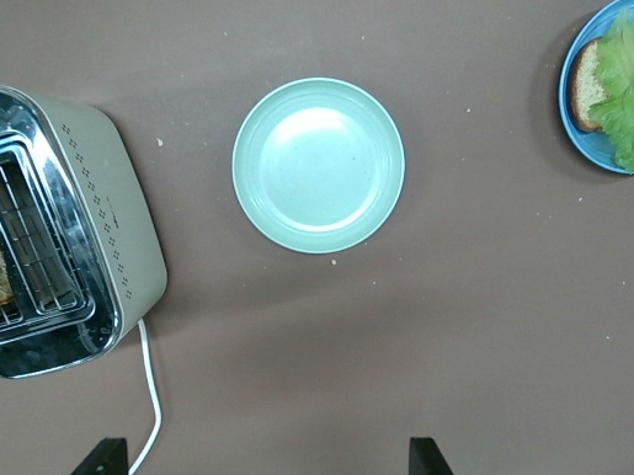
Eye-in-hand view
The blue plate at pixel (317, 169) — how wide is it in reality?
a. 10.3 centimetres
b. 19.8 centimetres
b. 19.8 centimetres
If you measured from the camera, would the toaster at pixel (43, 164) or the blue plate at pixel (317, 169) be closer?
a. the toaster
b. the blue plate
a. the toaster
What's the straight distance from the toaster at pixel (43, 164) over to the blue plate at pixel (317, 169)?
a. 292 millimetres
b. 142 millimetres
a. 292 millimetres
